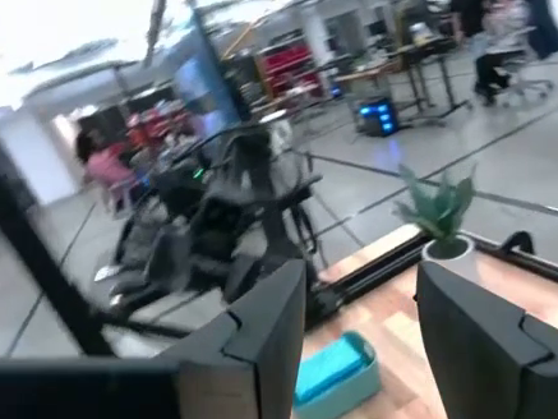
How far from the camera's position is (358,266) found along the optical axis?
3.220ft

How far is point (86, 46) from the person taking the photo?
5101 millimetres

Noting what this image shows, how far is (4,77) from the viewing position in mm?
5248

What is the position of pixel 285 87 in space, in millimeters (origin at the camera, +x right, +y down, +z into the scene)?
(107, -1729, 5910)

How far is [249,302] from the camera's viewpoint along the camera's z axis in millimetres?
79

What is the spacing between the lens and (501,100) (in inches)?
194.86

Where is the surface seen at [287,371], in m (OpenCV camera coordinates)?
(0.002, 0.032, 0.084)

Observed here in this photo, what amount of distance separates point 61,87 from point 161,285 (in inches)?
220.35

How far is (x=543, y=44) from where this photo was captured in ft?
14.107

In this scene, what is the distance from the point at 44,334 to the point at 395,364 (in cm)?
373.3

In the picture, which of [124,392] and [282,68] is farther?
[282,68]

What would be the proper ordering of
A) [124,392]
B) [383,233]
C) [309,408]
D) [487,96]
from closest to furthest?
[124,392] → [309,408] → [383,233] → [487,96]

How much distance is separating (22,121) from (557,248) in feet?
19.545

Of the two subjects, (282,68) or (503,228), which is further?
(282,68)

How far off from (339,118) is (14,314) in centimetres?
462.7

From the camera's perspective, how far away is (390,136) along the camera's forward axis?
542.4cm

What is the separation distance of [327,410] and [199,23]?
2.809 ft

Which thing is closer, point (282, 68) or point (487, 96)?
point (487, 96)

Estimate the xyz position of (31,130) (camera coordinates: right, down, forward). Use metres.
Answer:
(-3.096, -0.991, 5.565)

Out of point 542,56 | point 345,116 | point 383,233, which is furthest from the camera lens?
point 345,116

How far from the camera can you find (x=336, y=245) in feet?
10.342

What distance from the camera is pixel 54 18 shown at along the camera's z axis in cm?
492.0

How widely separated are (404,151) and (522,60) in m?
1.697
